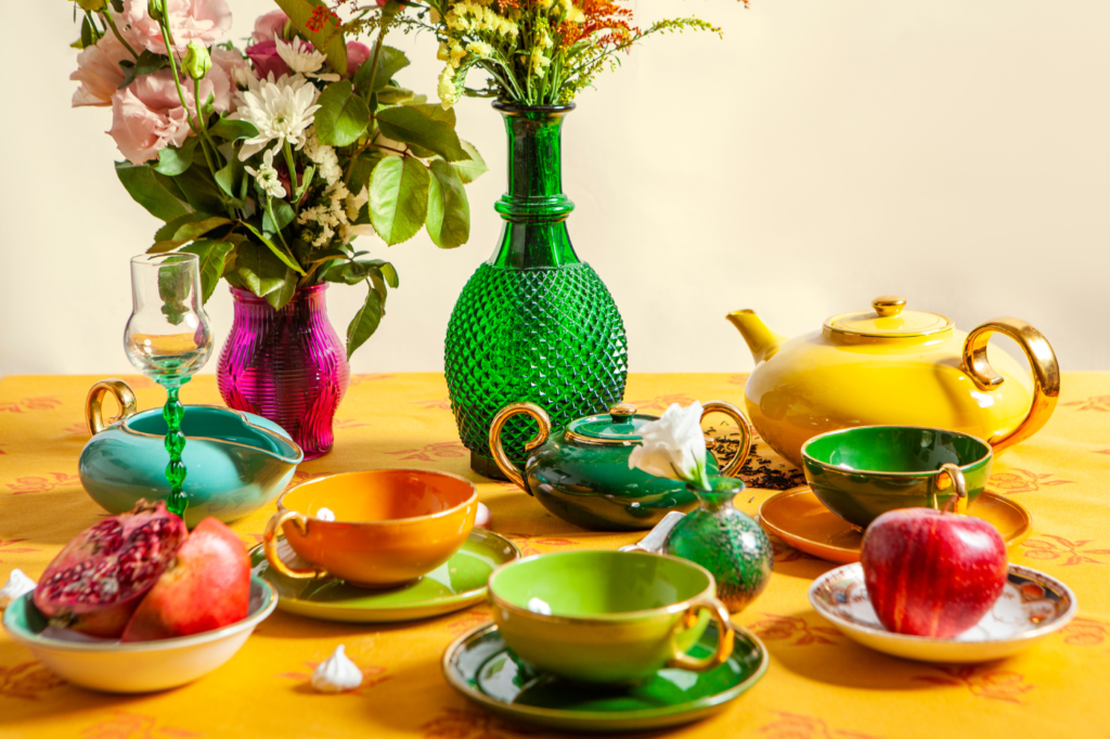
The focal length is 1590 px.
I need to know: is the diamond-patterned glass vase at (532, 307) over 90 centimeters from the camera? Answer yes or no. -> Yes.
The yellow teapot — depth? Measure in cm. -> About 104.1 centimeters.
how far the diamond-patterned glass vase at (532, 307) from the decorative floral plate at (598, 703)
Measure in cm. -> Straight line: 38.4 centimeters.
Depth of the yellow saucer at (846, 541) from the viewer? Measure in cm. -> 93.8 centimeters.
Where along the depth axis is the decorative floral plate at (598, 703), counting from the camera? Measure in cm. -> Roughly 74.6 centimeters.
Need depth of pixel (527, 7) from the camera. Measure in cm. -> Around 102.5 centimeters.
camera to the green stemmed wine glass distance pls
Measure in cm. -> I'd say 93.9 centimeters.
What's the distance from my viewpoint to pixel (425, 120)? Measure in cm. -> 107.7 centimeters.
